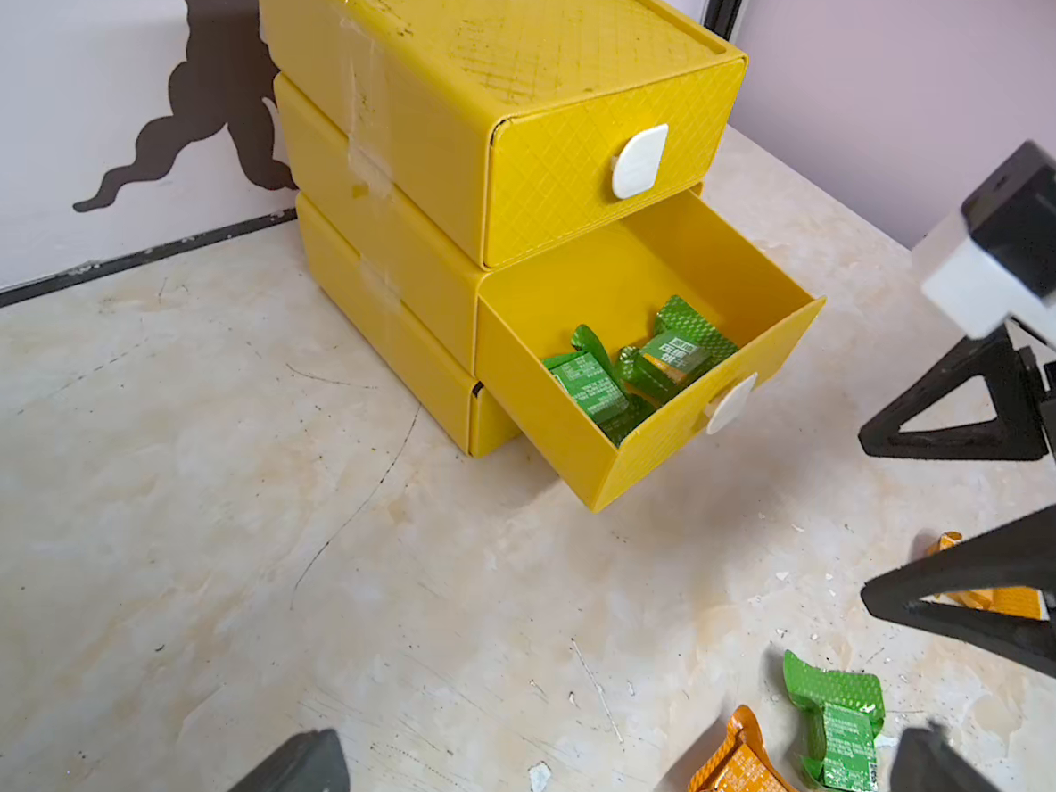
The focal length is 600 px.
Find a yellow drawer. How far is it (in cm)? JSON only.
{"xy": [446, 389], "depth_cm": 36.5}
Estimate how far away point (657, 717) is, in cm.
33.6
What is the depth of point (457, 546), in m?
0.369
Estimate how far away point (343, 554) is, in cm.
35.0
